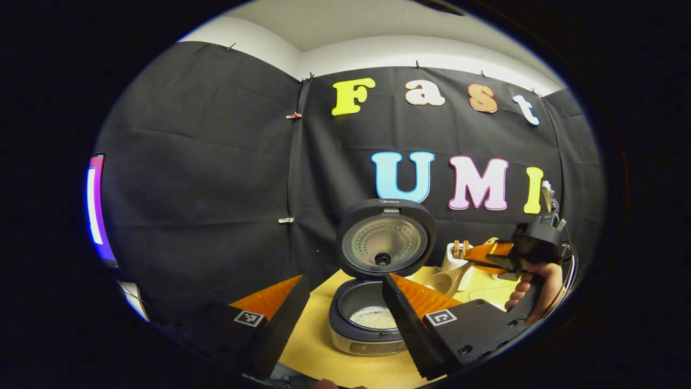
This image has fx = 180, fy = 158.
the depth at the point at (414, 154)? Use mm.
838
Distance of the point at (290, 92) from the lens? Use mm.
967
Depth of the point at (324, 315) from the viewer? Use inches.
16.6
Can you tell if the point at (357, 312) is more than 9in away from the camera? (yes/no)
Yes
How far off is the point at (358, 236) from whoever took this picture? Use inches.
15.7
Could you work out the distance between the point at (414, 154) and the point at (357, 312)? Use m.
0.843
